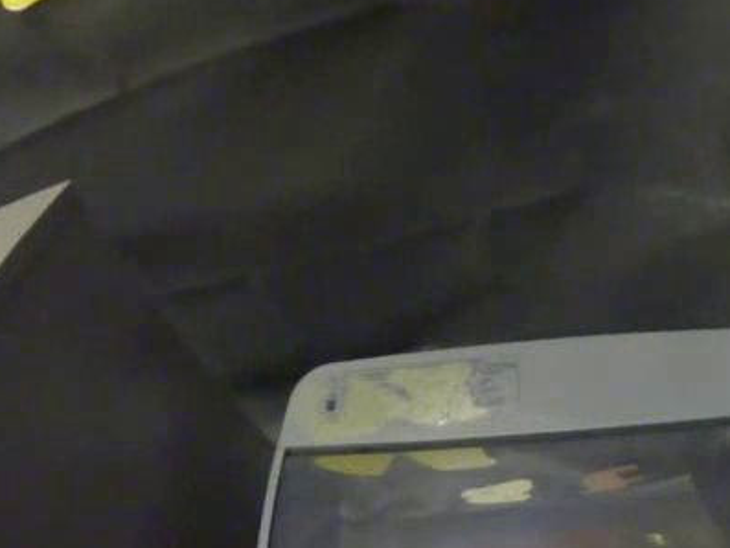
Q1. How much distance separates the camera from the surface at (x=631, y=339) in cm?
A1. Somewhere near 32.7 centimetres.

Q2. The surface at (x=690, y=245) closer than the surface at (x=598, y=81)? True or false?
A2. false

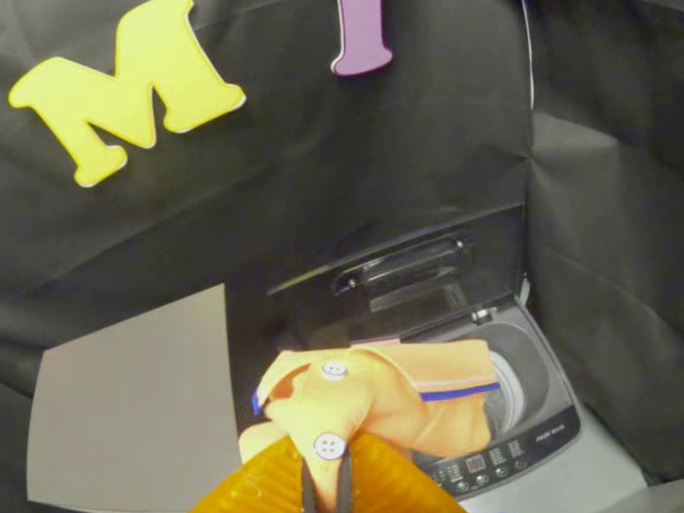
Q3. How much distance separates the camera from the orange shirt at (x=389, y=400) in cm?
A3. Somewhere near 12.9 centimetres.

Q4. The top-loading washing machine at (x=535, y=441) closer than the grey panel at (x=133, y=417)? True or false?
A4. false

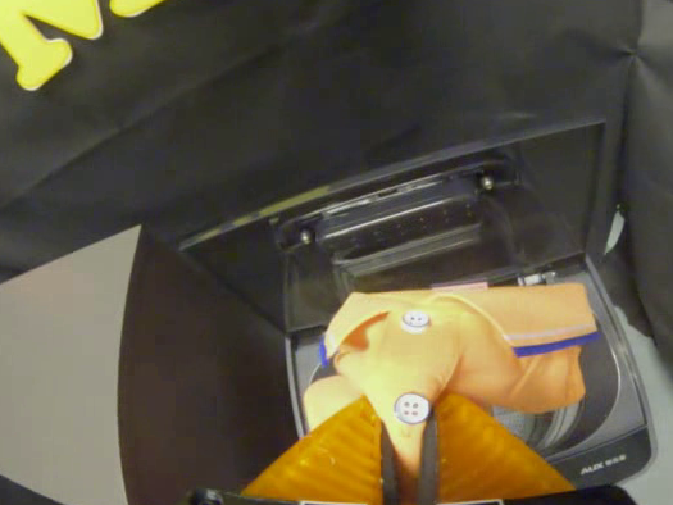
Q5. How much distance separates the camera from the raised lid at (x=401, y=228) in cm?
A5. Somewhere near 32.9 centimetres.

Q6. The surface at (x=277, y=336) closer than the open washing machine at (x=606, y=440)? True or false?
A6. false

